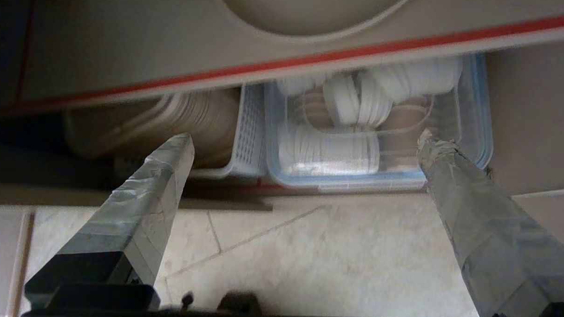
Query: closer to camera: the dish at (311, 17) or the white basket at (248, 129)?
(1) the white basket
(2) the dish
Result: 2
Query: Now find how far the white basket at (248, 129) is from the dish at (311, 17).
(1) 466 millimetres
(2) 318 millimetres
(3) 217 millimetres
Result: 2
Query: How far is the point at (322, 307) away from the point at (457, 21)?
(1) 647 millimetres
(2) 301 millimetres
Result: 1
